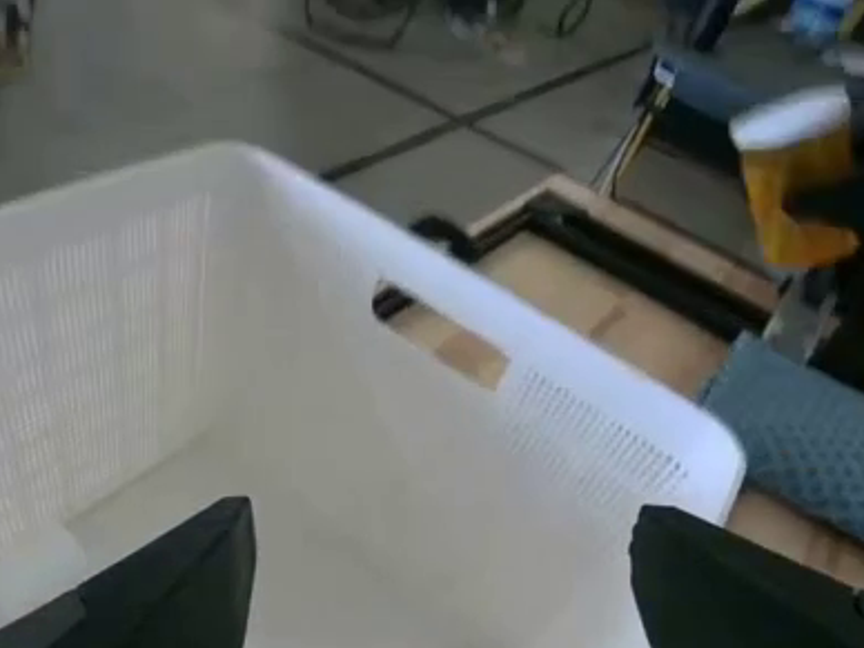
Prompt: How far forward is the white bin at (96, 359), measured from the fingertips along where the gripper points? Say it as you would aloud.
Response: Twenty-five centimetres.

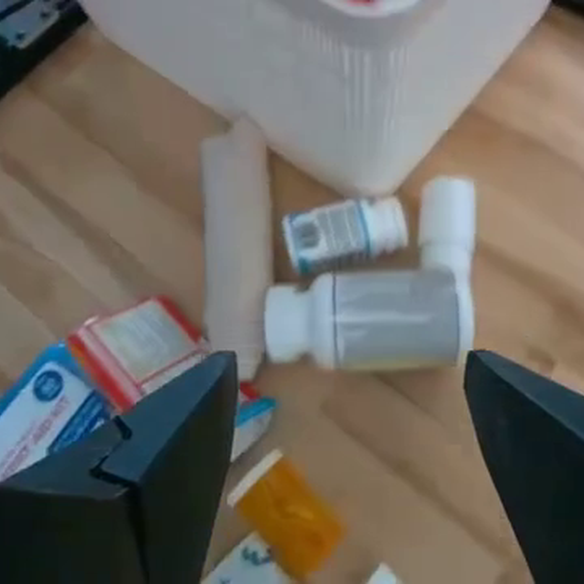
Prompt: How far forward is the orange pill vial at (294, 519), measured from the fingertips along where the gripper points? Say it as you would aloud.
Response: Sixteen centimetres.

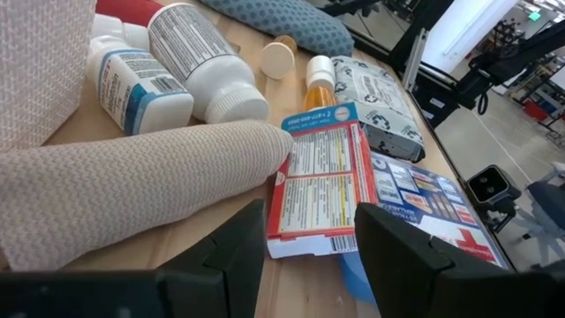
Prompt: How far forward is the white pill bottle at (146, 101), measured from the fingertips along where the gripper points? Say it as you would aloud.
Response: Nine centimetres.

